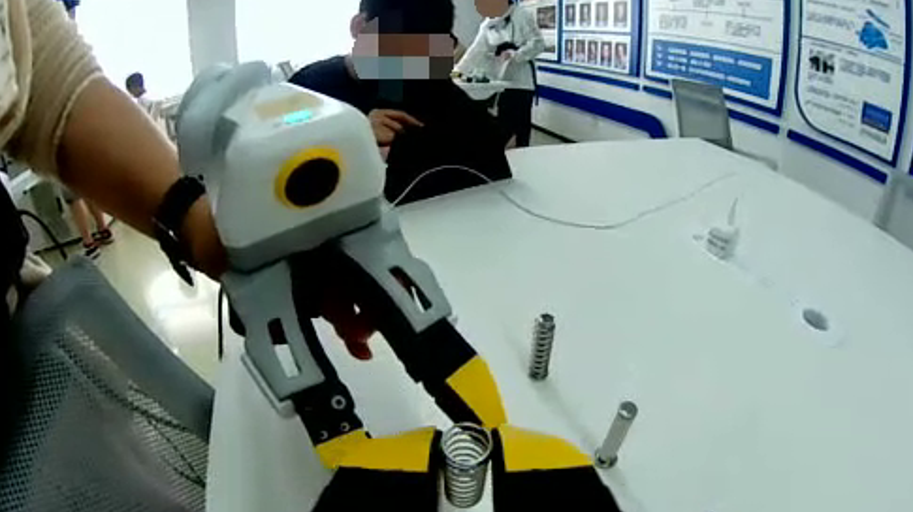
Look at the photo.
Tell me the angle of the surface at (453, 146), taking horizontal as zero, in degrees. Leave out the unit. 73
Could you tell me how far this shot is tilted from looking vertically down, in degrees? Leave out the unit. 59
